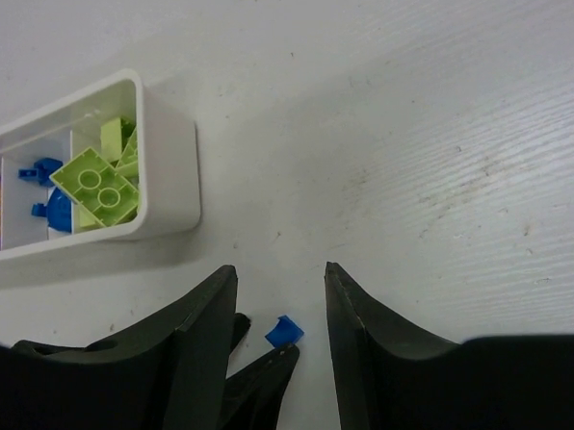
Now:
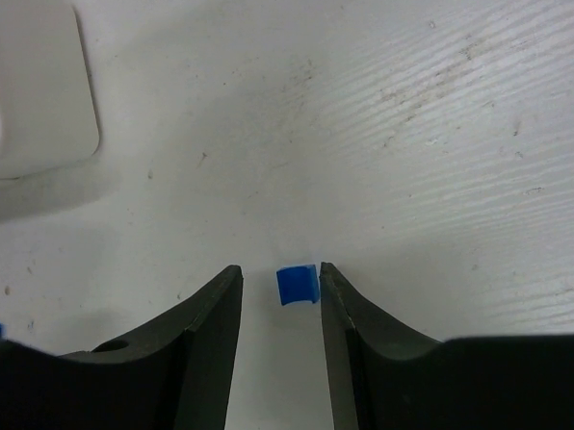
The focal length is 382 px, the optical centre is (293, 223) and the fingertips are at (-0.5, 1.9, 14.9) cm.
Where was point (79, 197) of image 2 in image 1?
[178, 259]
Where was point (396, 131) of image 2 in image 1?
[429, 226]
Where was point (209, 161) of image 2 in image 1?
[282, 238]
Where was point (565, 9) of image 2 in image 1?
[561, 143]
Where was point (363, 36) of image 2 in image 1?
[406, 153]
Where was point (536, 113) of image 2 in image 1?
[542, 220]
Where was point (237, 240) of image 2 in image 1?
[298, 303]
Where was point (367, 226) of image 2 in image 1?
[405, 299]
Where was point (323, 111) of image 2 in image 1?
[373, 207]
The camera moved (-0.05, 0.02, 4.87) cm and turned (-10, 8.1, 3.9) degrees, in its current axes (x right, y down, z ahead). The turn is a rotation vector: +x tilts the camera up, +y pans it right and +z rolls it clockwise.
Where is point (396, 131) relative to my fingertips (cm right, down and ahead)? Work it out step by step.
Same point in image 1: (429, 226)
Lens distortion: small
Corrected for the turn = (429, 226) rotated by (10, -8.1, -3.9) degrees = (370, 153)
Disparity in x = 370 − 396 = -26 px
Pixels from centre = 370 − 293 = 77 px
Depth = (focal length × move right − pixels from centre × move ahead) ÷ disparity = (382 × (-0.05) − 77 × 4.87) ÷ (-26) = (-19.1 − 374.99) ÷ (-26) = -394.09 ÷ (-26) = 15.2 cm
Right of the camera = (x − centre x) × depth ÷ focal length = (396 − 293) × 15.2 ÷ 382 = 4.1 cm
Down from the camera = (y − centre y) × depth ÷ focal length = (131 − 223) × 15.2 ÷ 382 = -3.7 cm
Offset = (right, down, depth) − fingertips = (4.1, -3.7, 15.2) − (-0.5, 1.9, 14.9) = (4.6, -5.6, 0.3) cm
Between the fingers? no
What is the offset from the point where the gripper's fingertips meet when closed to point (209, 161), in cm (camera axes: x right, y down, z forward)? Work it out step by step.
Same point in image 1: (282, 238)
Lens distortion: small
Corrected for the turn = (282, 238) rotated by (10, -8.1, -3.9) degrees = (226, 173)
Disparity in x = 226 − 209 = 17 px
Pixels from centre = 226 − 293 = -67 px
Depth = (focal length × move right − pixels from centre × move ahead) ÷ disparity = (382 × (-0.05) − (-67) × 4.87) ÷ 17 = (-19.1 − (-326.29)) ÷ 17 = 307.19 ÷ 17 = 18.1 cm
Right of the camera = (x − centre x) × depth ÷ focal length = (209 − 293) × 18.1 ÷ 382 = -4.0 cm
Down from the camera = (y − centre y) × depth ÷ focal length = (161 − 223) × 18.1 ÷ 382 = -2.9 cm
Offset = (right, down, depth) − fingertips = (-4.0, -2.9, 18.1) − (-0.5, 1.9, 14.9) = (-3.5, -4.8, 3.2) cm
Between the fingers? no
